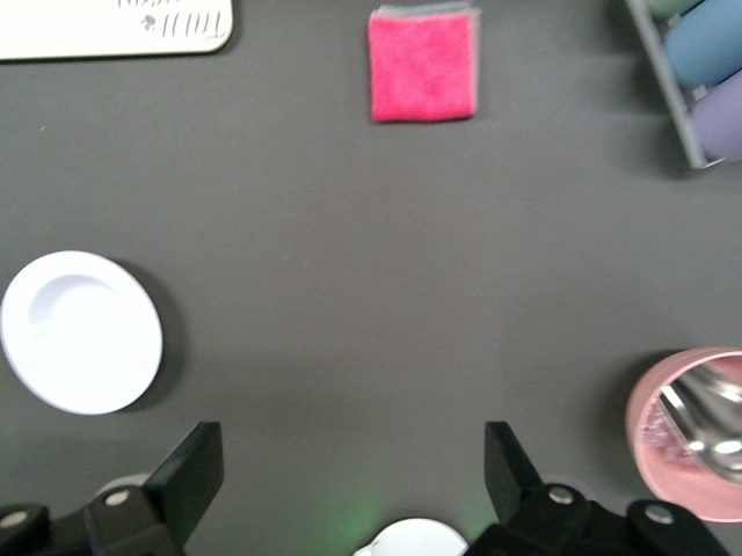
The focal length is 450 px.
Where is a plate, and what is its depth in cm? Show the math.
Location: (81, 330)
Edges: (20, 272), (141, 393)
Size in pixels = sqrt((141 - 20)^2 + (393 - 272)^2) = 171 px
True size ≈ 22.4 cm
Depth = focal length * true size / size in pixels = 450 * 22.4 / 171 = 58.9 cm
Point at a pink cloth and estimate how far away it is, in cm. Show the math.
Location: (423, 55)
Edges: (371, 64), (477, 64)
Size in pixels = 477 - 371 = 106 px
True size ≈ 12.0 cm
Depth = focal length * true size / size in pixels = 450 * 12.0 / 106 = 50.9 cm
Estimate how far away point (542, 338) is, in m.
0.57
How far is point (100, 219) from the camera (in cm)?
59.3
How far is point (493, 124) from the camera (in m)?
0.53
